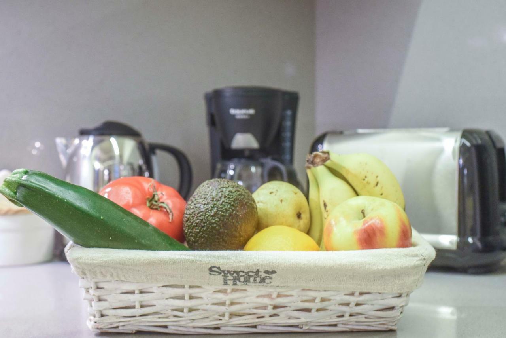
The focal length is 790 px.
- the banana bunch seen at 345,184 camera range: 84.0 centimeters
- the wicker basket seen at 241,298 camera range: 70.2 centimeters
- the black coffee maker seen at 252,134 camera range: 109.7 centimeters
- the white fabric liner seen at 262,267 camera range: 68.4 centimeters
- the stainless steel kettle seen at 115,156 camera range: 105.7 centimeters
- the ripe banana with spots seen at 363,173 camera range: 83.4 centimeters
